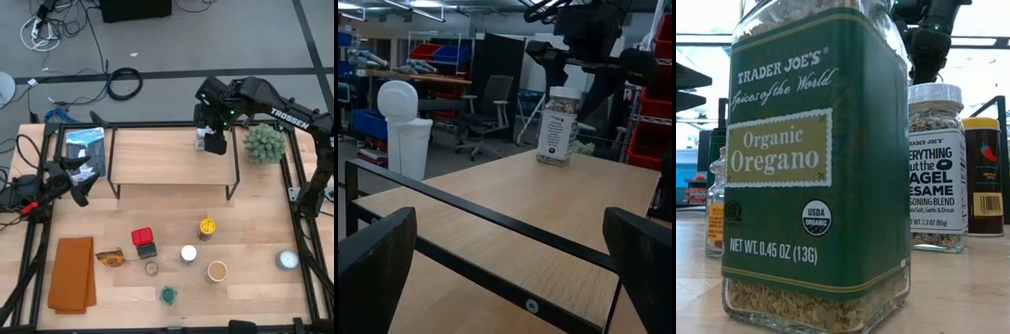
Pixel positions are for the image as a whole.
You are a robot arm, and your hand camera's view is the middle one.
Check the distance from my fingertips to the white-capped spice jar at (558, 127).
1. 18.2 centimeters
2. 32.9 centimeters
2
